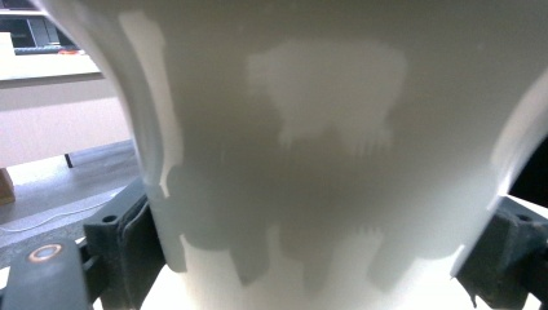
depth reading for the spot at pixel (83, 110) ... 1.3 meters
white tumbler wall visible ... yes
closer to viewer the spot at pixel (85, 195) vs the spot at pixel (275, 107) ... the spot at pixel (275, 107)
